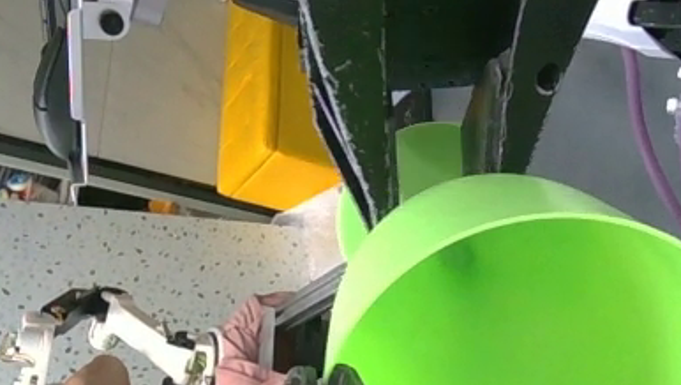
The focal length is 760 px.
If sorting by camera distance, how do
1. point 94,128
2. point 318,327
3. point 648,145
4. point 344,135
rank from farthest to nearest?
point 94,128, point 318,327, point 648,145, point 344,135

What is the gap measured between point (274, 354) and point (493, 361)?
2.761ft

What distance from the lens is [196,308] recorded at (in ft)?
8.601

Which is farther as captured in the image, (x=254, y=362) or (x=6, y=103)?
(x=6, y=103)

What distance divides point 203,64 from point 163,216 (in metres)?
0.608

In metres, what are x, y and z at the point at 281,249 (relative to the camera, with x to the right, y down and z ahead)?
(-0.220, 0.218, 2.832)

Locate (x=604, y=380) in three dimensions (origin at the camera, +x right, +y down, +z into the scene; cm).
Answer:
(6.3, 4.5, 17.8)

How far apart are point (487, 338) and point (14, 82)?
8.295 feet

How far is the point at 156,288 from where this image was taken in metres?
2.582

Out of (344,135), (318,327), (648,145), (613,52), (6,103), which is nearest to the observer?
(344,135)

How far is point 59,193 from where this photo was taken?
2.661 metres

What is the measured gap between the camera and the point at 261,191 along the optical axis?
2697mm

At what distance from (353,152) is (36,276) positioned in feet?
7.952

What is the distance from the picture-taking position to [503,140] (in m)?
0.227

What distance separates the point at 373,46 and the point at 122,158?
253.8 centimetres

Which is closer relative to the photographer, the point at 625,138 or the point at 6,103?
the point at 625,138

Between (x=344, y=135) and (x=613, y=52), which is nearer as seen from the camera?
(x=344, y=135)

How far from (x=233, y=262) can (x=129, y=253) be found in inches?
14.55

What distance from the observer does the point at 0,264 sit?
2.392 meters

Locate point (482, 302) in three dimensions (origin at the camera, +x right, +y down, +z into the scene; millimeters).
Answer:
(37, 29, 198)

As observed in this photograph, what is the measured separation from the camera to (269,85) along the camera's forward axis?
255.0cm

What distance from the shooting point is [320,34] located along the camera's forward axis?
0.656 feet

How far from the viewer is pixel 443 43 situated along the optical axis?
9.15 inches
